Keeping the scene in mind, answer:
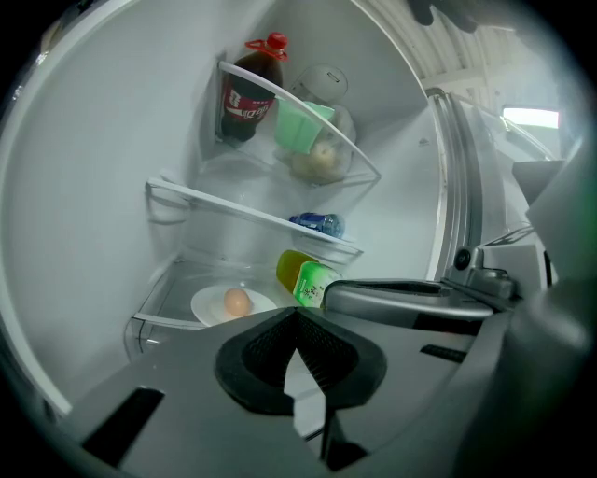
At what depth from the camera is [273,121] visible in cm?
36.6

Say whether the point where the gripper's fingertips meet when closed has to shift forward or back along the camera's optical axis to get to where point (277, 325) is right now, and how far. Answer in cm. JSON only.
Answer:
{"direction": "back", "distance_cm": 3.0}

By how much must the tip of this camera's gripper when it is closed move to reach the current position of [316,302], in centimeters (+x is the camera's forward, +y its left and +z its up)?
(16.1, -3.3, -7.6)

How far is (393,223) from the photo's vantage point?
278 mm

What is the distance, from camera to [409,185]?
0.833ft

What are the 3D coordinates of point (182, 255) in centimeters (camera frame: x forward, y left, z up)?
(34.0, 32.8, -4.6)

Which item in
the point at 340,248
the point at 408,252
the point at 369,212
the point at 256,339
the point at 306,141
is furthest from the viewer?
the point at 340,248

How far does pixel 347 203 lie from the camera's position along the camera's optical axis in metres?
0.396

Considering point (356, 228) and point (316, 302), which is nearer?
point (316, 302)

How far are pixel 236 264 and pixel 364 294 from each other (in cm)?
43.4

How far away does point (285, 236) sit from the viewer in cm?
51.9

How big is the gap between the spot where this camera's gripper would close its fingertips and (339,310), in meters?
0.034

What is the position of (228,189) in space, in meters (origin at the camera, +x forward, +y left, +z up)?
(0.392, 0.208, 0.154)

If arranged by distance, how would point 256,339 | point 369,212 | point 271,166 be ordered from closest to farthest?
point 256,339, point 369,212, point 271,166

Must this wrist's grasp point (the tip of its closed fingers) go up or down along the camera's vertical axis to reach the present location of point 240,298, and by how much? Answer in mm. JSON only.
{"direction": "down", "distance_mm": 41}

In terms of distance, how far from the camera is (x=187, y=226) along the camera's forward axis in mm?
348

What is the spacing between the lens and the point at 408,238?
0.245m

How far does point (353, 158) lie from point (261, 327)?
19.46 inches

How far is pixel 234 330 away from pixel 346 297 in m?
0.068

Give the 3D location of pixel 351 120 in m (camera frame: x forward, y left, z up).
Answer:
(0.331, -0.163, 0.353)

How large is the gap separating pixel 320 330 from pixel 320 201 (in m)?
0.467

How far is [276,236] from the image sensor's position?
0.499 m

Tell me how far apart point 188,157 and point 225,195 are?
18.3 centimetres

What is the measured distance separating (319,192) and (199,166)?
400 mm

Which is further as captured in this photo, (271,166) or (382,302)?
(271,166)

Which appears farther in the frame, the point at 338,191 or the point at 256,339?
the point at 338,191

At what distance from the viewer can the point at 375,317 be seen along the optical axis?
0.068 meters
